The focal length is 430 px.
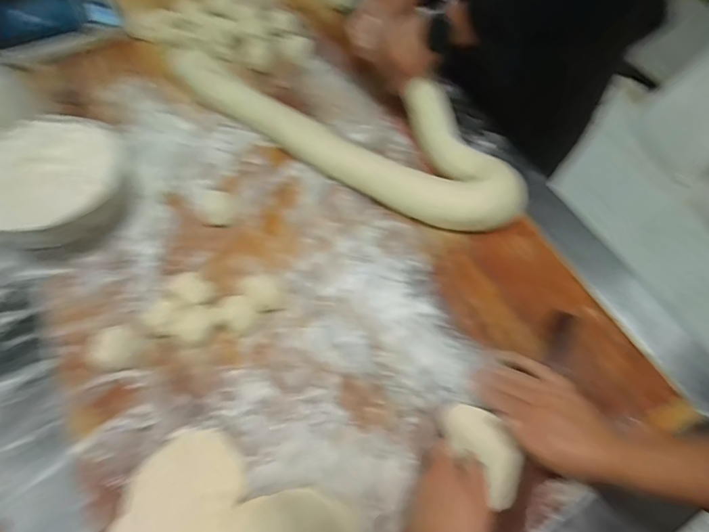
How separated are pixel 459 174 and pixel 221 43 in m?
0.508

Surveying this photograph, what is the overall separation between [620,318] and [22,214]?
2.533ft

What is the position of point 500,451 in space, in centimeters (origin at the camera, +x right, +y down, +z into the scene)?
(16.0, 20.2, 46.6)

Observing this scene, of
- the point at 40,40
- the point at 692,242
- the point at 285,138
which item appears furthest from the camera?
the point at 692,242

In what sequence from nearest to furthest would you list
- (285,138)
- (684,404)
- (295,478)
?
1. (295,478)
2. (684,404)
3. (285,138)

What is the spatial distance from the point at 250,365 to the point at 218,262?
15.1 cm

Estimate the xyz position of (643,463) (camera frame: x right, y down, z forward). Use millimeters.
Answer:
(262, 179, 388)

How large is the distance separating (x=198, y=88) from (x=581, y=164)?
179.4 cm

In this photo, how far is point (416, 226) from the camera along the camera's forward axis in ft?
2.045

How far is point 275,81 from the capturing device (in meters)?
0.772

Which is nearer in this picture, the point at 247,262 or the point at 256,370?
the point at 256,370

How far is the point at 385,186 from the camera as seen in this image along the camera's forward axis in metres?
0.641

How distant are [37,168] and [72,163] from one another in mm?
39

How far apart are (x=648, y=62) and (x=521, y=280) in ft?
6.310

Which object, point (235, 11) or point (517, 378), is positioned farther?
point (235, 11)

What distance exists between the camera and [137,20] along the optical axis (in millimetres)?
783

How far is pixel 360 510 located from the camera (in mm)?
443

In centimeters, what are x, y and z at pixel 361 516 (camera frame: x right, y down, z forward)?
(0.7, 25.9, 44.0)

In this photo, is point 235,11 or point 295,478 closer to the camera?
point 295,478

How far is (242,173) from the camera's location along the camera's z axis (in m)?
0.658

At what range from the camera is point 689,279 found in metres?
1.680

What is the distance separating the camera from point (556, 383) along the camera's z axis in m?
0.469

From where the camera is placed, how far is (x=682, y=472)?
0.362 m
